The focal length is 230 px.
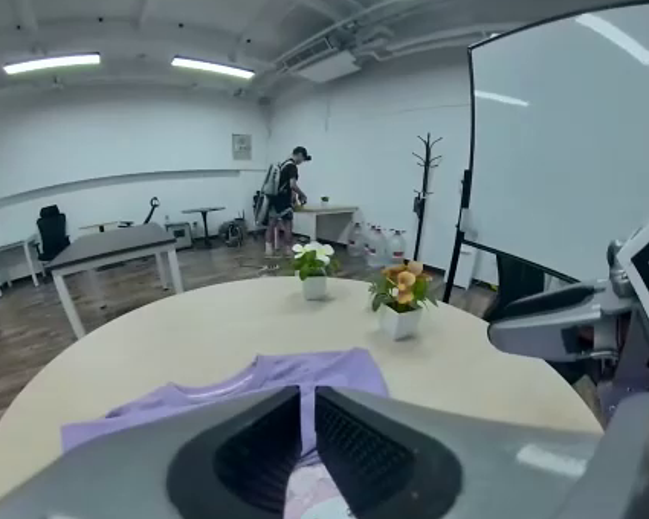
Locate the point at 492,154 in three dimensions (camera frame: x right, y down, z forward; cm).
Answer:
(67.7, -42.4, 79.1)

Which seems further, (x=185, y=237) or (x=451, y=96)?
(x=185, y=237)

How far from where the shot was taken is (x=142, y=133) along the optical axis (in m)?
3.06

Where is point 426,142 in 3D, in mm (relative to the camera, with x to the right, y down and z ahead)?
(1233, -1401, 2535)

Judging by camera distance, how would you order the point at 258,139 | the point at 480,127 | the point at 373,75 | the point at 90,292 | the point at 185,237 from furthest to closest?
1. the point at 258,139
2. the point at 185,237
3. the point at 373,75
4. the point at 90,292
5. the point at 480,127

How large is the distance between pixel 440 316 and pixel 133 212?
4.70 m

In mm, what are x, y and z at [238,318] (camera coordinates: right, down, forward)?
(-194, 134, 492)

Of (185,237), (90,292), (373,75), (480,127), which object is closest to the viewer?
(480,127)

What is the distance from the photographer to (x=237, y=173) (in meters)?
4.59

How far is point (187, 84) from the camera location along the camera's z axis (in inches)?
124.65

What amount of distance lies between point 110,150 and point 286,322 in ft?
15.02

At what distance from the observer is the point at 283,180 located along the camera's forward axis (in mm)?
3007

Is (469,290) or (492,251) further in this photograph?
(469,290)

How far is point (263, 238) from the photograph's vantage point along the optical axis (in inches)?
184.34

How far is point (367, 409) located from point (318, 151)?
14.307 feet

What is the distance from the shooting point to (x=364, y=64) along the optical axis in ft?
9.78

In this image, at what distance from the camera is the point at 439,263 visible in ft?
9.36

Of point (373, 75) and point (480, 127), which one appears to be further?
point (373, 75)

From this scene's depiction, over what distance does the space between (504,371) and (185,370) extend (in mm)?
563

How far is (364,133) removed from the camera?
3.28m

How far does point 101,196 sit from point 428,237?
515.2 cm

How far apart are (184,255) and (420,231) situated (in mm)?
3643

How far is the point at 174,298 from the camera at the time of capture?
0.56 m
